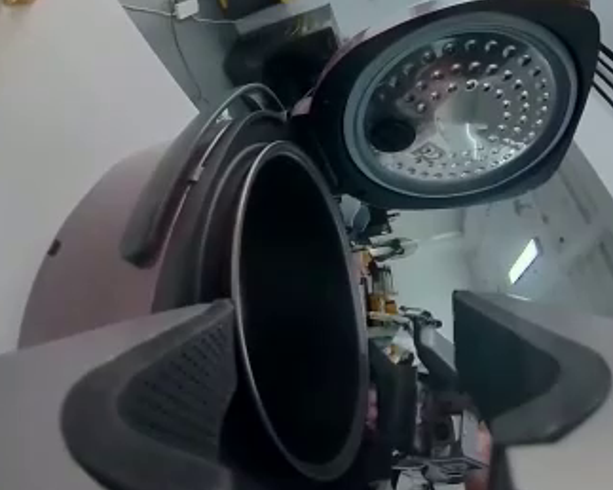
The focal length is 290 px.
The actual distance between the surface at x=408, y=283 and the surface at x=266, y=56 is close to 4.8 m.
The real-world distance between the surface at x=543, y=31 and the surface at x=259, y=8 is approximately 2.3 m.
Of the surface at x=266, y=56 and the surface at x=376, y=40, the one with the larger depth is the surface at x=266, y=56.
